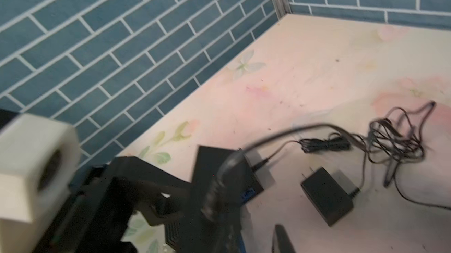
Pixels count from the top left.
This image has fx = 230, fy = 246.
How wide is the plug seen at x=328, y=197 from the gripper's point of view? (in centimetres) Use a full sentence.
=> Side to side, the width of the plug seen at x=328, y=197 is about 3.6 cm.
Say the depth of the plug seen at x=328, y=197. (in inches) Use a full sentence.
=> Along the camera's viewing axis, the plug seen at x=328, y=197 is 10.1 in out.
